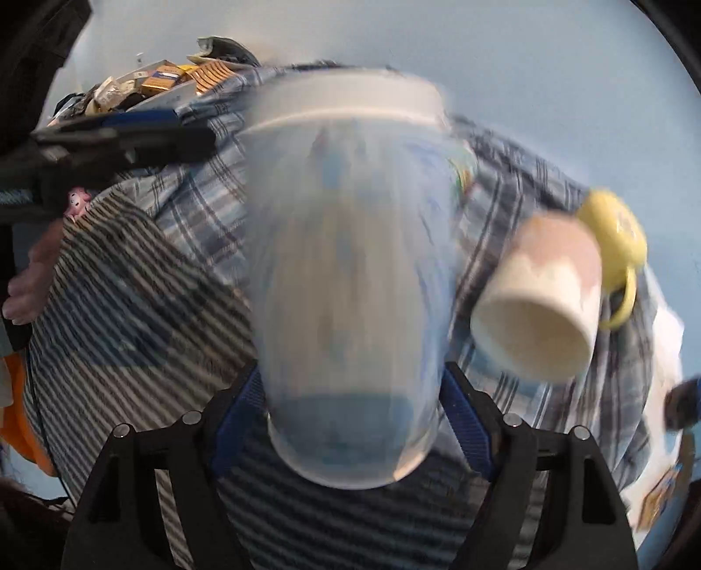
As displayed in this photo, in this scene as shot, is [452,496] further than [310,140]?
Yes

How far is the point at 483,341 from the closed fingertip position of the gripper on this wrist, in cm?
9.2

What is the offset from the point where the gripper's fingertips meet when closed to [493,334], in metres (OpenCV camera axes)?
(0.089, -0.011, 0.020)

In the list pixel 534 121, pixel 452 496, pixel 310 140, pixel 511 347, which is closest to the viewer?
pixel 310 140

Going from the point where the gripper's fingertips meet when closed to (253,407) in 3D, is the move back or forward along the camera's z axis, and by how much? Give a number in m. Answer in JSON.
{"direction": "back", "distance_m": 0.041}

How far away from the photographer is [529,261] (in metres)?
0.120

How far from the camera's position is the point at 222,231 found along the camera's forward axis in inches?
8.48

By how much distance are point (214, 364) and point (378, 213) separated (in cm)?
13.8

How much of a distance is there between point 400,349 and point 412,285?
19mm

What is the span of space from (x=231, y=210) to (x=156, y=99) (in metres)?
0.298

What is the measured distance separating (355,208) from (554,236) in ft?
0.442

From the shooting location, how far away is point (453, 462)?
12.6 cm

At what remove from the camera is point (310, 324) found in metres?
0.073

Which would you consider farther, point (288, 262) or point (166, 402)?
point (166, 402)

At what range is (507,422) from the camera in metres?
0.067

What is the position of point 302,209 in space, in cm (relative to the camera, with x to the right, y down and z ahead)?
(-1.2, -2.1, 6.6)

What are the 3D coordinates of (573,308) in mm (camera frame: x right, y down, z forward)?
(106, 7, 94)

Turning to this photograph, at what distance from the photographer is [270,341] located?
0.082 m

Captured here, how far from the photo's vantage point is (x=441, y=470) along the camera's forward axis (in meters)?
0.125

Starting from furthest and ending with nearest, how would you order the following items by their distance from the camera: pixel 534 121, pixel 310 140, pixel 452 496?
pixel 534 121
pixel 452 496
pixel 310 140

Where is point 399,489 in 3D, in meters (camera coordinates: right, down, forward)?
(0.028, 0.111, 0.121)

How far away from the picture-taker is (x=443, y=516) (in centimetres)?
11.1

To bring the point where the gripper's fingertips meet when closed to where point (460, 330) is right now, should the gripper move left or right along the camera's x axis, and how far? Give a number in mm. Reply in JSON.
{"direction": "right", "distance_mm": 76}

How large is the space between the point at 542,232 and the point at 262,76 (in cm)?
43.0

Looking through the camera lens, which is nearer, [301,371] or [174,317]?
[301,371]

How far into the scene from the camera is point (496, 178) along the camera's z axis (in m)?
0.253
